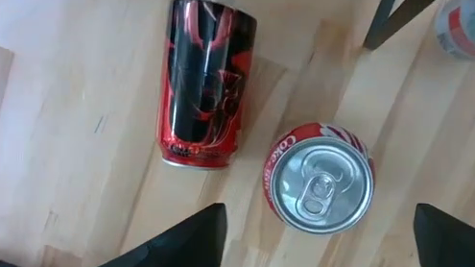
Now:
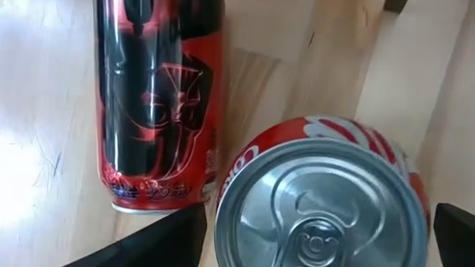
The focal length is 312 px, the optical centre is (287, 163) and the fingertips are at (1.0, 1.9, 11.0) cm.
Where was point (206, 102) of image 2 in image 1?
[240, 96]
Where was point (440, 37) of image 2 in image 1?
[397, 71]
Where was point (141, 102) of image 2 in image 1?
[200, 93]
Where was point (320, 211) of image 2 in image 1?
[324, 172]
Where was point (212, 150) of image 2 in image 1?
[239, 129]
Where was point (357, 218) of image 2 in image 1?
[341, 177]
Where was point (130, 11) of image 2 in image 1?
[202, 32]
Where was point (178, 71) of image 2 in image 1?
[228, 75]
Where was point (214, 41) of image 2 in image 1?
[249, 55]
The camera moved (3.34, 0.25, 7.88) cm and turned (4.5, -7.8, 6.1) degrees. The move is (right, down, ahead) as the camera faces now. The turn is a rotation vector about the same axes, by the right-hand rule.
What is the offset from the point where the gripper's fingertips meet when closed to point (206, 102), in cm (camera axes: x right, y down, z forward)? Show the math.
Match in image 1: (240, 96)
Lens distortion: small
Without the rotation = (240, 96) rotated by (-4.5, 7.8, -6.1) degrees = (278, 125)
Shift in x = 278 - 206 = 72 px
Pixels from centre = 278 - 287 = -9 px
Depth = (focal length * move right - pixels from centre * move ahead) / shift = (312 * 3.34 - (-9) * 7.88) / 72 = (1042.08 - (-70.92)) / 72 = 1113 / 72 = 15.5 cm
Right of the camera = (x - centre x) * depth / focal length = (206 - 287) * 15.5 / 312 = -4.0 cm
Down from the camera = (y - centre y) * depth / focal length = (102 - 163) * 15.5 / 312 = -3.0 cm
Offset = (right, down, depth) - fingertips = (-4.0, -3.0, 15.5) - (1.0, 1.9, 11.0) = (-5.0, -4.9, 4.5) cm
Between the fingers? no
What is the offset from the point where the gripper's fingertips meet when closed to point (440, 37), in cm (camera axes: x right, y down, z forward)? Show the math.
Match in image 1: (397, 71)
Lens distortion: small
Without the rotation = (397, 71) rotated by (-4.5, 7.8, -6.1) degrees = (435, 79)
Shift in y = 79 - 37 = 42 px
Pixels from centre = 79 - 163 = -84 px
Depth = (focal length * move down - pixels from centre * move ahead) / shift = (312 * 0.25 - (-84) * 7.88) / 42 = (78 - (-661.92)) / 42 = 739.92 / 42 = 17.6 cm
Right of the camera = (x - centre x) * depth / focal length = (440 - 287) * 17.6 / 312 = 8.6 cm
Down from the camera = (y - centre y) * depth / focal length = (37 - 163) * 17.6 / 312 = -7.1 cm
Offset = (right, down, depth) - fingertips = (8.6, -7.1, 17.6) - (1.0, 1.9, 11.0) = (7.6, -9.0, 6.6) cm
Between the fingers? no
